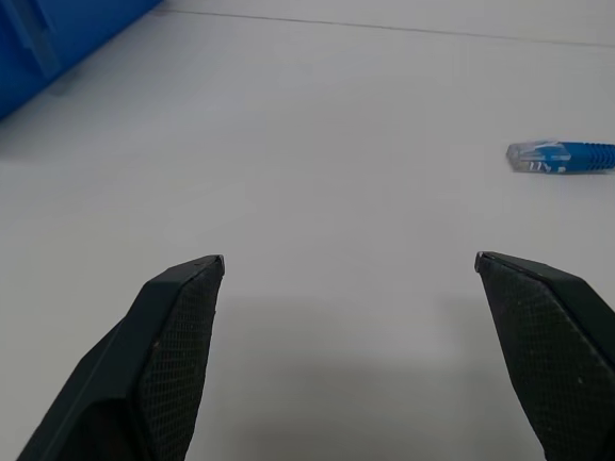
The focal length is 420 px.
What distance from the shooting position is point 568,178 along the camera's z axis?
18.0 centimetres

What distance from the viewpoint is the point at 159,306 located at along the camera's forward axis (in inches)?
2.76

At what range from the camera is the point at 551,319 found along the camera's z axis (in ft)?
0.23

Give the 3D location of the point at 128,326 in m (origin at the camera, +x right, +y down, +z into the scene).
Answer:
(-0.028, 0.015, 0.066)

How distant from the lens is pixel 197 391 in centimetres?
8.2

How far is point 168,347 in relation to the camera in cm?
6.7

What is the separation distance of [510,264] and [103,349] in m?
0.08

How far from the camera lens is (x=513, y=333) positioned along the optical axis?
0.09 metres

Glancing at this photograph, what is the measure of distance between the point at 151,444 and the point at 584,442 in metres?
0.07

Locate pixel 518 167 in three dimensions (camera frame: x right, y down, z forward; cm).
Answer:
(9.1, -2.7, 18.0)

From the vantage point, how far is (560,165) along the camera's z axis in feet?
0.57

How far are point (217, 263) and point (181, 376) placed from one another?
0.102 ft

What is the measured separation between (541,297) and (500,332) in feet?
0.07

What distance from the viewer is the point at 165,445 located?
0.07m

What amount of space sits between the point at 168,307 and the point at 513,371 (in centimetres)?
6.8

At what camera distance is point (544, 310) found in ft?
0.24

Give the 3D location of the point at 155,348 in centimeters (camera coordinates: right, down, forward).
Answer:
(-2.3, 1.8, 6.3)
